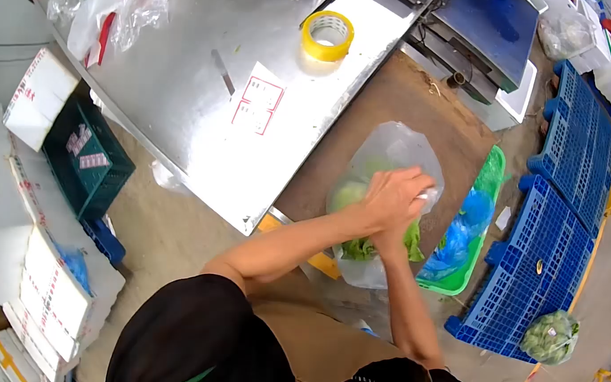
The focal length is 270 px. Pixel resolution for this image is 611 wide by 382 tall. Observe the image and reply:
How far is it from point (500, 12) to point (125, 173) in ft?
6.489

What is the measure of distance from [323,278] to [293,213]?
75.5cm

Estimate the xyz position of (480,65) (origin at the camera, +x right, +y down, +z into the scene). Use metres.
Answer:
(0.677, -0.489, 0.830)

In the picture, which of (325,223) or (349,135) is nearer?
(325,223)

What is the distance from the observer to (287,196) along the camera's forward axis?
70.4 centimetres

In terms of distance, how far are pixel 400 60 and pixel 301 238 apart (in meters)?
0.658

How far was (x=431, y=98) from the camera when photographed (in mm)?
732

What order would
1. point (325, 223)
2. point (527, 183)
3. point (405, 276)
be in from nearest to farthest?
1. point (325, 223)
2. point (405, 276)
3. point (527, 183)

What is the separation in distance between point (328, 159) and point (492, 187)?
31.35 inches

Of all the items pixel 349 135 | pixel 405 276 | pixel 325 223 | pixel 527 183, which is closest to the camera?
pixel 325 223

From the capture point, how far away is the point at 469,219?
1.048 metres

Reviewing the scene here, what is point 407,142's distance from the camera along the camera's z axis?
50.5 centimetres

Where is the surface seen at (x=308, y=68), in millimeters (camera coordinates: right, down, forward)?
(2, -247, 515)

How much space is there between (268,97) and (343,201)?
0.247 m

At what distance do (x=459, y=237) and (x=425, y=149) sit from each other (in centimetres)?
67.6

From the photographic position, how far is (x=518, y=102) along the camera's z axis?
3.514 feet

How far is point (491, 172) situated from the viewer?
0.960m

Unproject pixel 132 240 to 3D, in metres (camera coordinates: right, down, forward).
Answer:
(-0.970, 0.290, 1.283)

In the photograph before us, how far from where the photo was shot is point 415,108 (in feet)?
2.397

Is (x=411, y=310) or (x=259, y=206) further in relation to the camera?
(x=259, y=206)

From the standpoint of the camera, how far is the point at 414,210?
0.377 metres

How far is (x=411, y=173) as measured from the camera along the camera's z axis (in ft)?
1.235
